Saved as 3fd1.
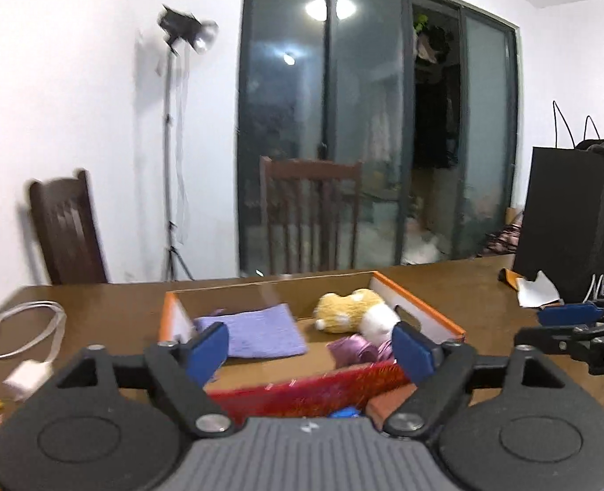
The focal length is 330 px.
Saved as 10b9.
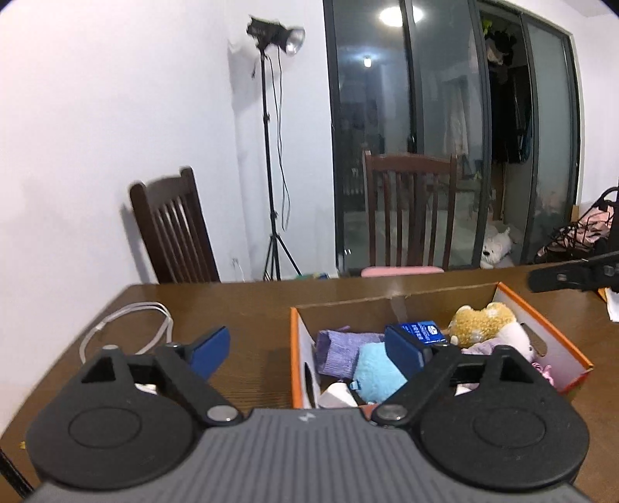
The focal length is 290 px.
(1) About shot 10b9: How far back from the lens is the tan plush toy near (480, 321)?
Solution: About 34 cm
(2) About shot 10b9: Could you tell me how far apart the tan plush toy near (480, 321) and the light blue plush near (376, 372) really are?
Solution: About 17 cm
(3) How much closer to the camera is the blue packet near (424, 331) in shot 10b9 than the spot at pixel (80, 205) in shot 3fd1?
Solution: 53 cm
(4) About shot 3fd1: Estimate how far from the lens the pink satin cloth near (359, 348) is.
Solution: About 32 cm
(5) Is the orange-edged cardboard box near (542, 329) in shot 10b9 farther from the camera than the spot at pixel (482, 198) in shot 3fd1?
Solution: No
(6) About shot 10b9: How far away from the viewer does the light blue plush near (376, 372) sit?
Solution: About 29 cm
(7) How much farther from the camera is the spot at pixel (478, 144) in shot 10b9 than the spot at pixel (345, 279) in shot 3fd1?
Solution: 122 cm
